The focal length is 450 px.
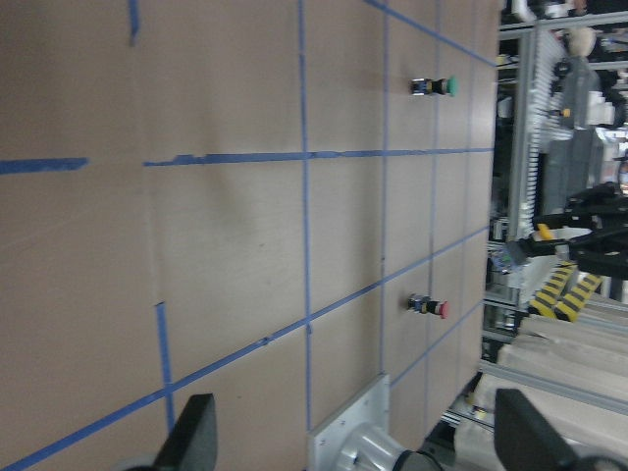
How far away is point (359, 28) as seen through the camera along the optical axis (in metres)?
0.693

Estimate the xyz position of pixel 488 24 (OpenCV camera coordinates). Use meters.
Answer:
(0.448, -0.558, 1.188)

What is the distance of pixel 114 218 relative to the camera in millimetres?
406

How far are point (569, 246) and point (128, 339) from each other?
0.524 m

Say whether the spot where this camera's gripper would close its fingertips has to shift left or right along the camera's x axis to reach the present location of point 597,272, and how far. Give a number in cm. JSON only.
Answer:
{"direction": "right", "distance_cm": 32.3}

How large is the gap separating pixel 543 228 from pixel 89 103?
21.87 inches

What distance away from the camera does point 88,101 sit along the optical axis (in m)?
0.374

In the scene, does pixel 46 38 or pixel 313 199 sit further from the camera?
pixel 313 199

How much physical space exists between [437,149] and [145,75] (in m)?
0.728

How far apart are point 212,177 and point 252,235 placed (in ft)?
0.314

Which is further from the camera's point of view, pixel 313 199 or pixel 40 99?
pixel 313 199

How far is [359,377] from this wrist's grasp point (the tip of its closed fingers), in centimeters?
70.9

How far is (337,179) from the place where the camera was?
693 mm

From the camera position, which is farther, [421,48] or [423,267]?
[423,267]

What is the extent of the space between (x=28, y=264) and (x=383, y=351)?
687 millimetres

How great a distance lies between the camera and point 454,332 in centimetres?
127.6

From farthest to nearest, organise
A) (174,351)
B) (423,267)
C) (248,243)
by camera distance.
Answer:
(423,267)
(248,243)
(174,351)

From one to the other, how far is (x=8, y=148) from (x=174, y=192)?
0.494 ft

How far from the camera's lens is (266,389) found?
618 mm

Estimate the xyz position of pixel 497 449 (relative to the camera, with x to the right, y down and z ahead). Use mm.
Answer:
(57, 68, 144)

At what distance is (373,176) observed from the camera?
0.784 m

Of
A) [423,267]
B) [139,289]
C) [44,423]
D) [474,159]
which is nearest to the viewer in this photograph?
[44,423]

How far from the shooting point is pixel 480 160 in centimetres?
127.9

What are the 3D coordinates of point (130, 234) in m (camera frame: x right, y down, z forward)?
(-0.173, -0.003, 0.421)

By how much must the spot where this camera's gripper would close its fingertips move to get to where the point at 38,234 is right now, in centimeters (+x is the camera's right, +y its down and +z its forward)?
(-23.0, -6.0, 19.6)

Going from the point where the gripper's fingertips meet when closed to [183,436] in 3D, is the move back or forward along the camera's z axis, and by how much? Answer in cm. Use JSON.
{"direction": "back", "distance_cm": 4.2}

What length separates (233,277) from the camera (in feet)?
1.767
